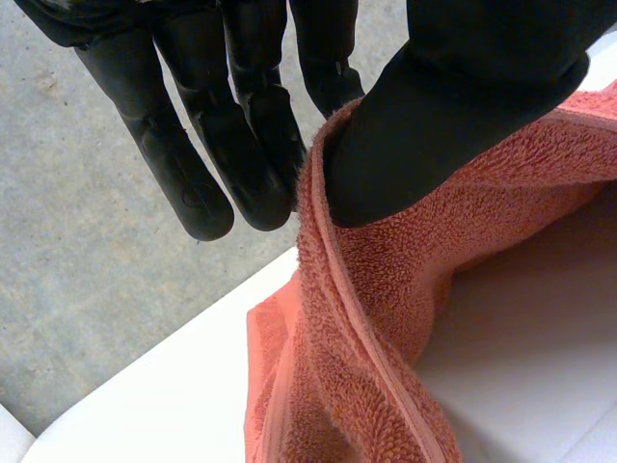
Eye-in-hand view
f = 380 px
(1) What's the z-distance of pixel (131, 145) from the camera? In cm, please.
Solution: Roughly 57.8 cm.
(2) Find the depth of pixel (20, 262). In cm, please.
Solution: I'd estimate 54.6 cm.
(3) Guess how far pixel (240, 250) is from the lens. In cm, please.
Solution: It's roughly 64.1 cm from the lens.
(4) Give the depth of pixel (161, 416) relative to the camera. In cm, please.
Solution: About 36.2 cm from the camera.
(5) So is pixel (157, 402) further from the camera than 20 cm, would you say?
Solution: yep
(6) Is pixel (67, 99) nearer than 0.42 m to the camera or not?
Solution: nope
